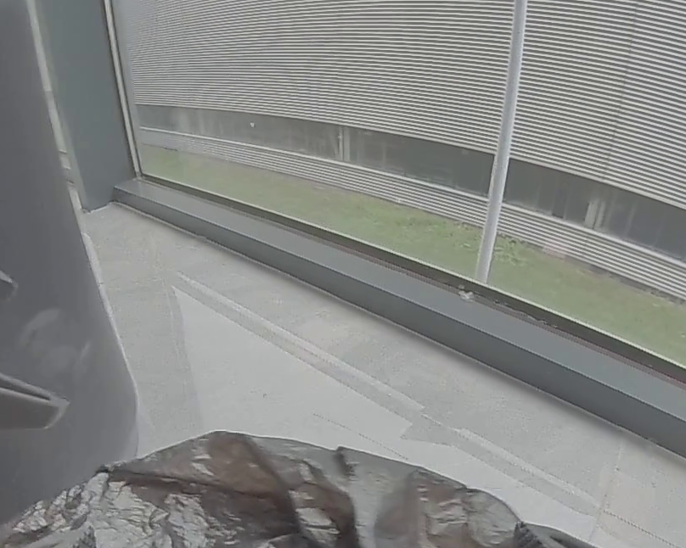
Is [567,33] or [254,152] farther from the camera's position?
[254,152]

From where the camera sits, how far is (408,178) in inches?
23.81

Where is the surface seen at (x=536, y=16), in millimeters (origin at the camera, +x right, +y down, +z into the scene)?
(212, -277, 425)

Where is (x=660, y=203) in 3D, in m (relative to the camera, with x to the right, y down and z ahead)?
(0.341, -0.080, 0.422)

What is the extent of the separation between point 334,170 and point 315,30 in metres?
0.209

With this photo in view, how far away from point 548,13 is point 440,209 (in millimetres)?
276

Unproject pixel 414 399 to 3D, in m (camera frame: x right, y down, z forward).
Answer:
(0.083, 0.141, 0.488)

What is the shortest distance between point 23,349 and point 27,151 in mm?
129

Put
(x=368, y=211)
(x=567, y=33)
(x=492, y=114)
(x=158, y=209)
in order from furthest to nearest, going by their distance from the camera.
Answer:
(x=158, y=209), (x=368, y=211), (x=492, y=114), (x=567, y=33)

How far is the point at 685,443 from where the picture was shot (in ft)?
1.308

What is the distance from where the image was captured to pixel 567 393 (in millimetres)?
476

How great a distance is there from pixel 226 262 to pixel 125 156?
0.490 meters

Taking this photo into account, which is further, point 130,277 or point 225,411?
point 130,277

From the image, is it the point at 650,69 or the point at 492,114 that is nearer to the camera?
the point at 650,69

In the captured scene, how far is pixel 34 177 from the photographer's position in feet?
0.815

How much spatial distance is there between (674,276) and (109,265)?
864 mm

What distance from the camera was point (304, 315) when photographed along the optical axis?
24.41 inches

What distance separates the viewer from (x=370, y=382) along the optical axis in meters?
0.510

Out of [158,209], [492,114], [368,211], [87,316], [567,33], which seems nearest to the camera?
[87,316]

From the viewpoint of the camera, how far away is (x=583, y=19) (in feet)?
1.310

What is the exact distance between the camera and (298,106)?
0.668 metres

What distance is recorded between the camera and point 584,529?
1.135 feet

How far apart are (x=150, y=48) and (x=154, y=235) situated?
396mm
